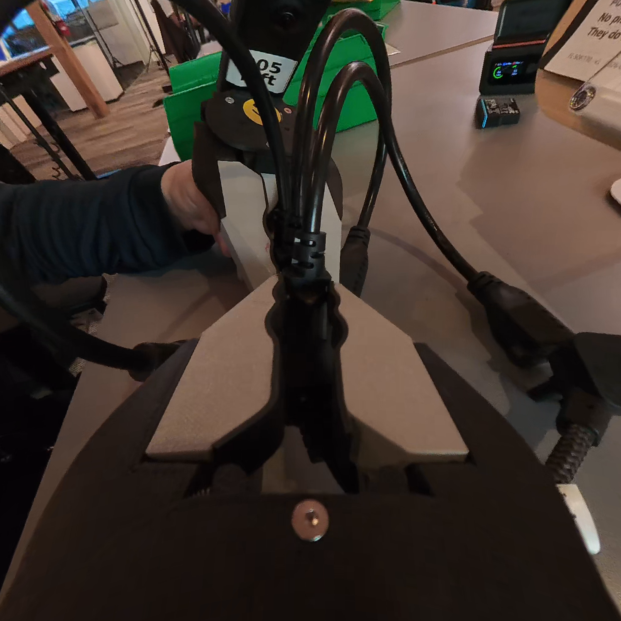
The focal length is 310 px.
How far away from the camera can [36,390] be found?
21.08 inches

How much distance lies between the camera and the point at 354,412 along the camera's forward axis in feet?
0.238

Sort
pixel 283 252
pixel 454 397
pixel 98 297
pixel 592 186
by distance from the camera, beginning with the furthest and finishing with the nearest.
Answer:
pixel 98 297
pixel 592 186
pixel 283 252
pixel 454 397

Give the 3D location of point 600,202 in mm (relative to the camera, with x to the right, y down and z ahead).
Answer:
(233, -87, 250)

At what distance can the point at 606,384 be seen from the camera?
0.410 feet

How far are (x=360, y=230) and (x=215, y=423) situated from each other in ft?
0.641

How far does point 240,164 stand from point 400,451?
7.06 inches

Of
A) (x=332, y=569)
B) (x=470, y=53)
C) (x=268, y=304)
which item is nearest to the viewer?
(x=332, y=569)

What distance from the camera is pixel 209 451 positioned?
0.064 m

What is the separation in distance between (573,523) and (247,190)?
0.184 metres

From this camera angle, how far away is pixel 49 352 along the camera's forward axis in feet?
1.661

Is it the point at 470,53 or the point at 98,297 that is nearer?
the point at 98,297

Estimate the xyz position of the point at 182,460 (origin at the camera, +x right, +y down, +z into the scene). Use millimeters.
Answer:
(-26, 30, 63)

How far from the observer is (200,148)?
0.182 metres

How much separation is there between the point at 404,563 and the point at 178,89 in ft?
2.143

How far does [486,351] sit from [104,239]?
12.80 inches

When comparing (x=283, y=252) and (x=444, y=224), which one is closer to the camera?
(x=283, y=252)

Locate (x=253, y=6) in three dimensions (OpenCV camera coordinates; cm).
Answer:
(-2.9, -15.2, 15.3)

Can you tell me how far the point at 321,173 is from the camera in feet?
0.434

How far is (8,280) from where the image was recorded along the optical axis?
0.069 metres

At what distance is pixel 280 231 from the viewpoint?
15.5 cm

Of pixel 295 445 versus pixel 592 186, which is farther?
pixel 592 186

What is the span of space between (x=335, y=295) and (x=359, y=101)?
0.411m
